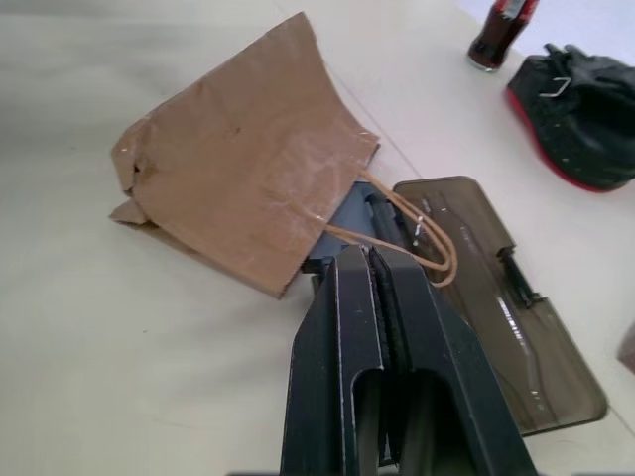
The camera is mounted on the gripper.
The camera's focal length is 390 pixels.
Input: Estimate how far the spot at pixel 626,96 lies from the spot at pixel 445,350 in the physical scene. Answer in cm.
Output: 44.9 cm
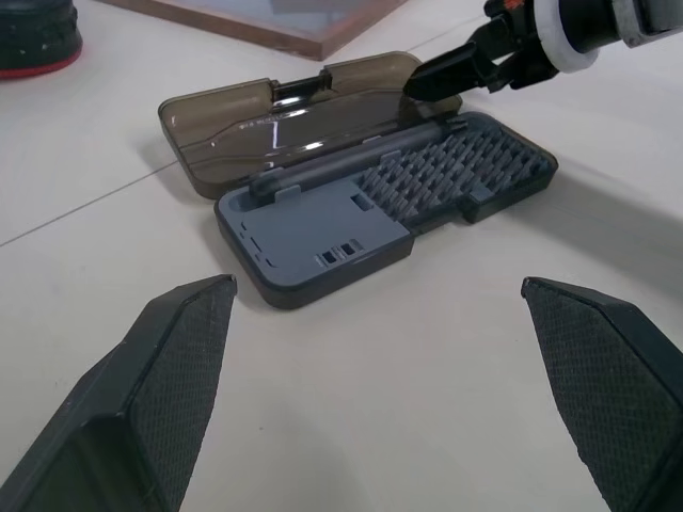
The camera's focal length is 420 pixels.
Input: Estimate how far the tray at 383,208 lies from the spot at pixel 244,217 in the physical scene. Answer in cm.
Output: 7.3 cm
